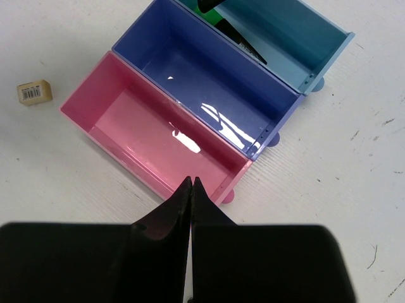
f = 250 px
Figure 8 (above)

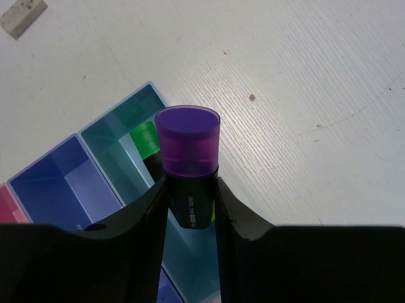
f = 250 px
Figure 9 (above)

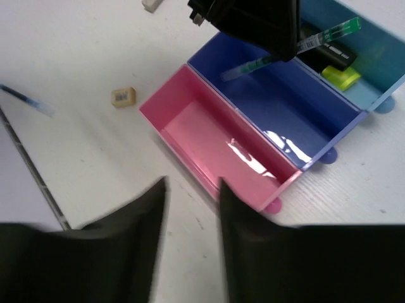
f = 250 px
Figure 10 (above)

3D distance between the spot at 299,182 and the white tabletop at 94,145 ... 28.2cm.
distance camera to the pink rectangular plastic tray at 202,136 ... 31.7cm.
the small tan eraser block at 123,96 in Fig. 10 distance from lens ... 35.3cm.
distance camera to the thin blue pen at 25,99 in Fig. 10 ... 41.5cm.
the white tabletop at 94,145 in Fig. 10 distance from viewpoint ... 36.1cm.
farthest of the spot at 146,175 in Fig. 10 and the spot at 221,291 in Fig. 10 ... The spot at 146,175 in Fig. 10.
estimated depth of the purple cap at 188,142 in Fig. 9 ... 10.6cm.
